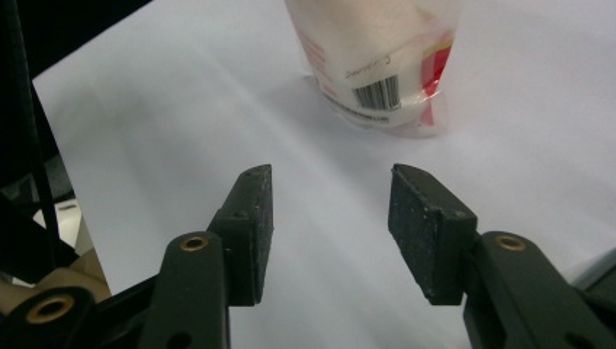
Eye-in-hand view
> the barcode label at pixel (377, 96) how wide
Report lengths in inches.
0.8 in
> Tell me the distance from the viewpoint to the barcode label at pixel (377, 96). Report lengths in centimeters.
17.1 cm
